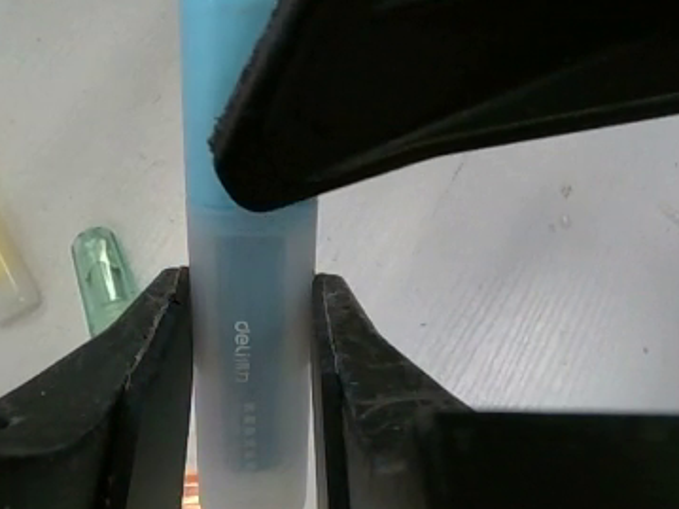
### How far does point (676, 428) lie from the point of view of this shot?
3.5 cm

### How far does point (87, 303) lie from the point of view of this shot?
32.4 cm

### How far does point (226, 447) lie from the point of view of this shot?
15.1 cm

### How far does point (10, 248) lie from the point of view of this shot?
32.3 cm

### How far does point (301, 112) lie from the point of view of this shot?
9.9 cm

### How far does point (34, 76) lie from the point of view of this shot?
34.9 cm

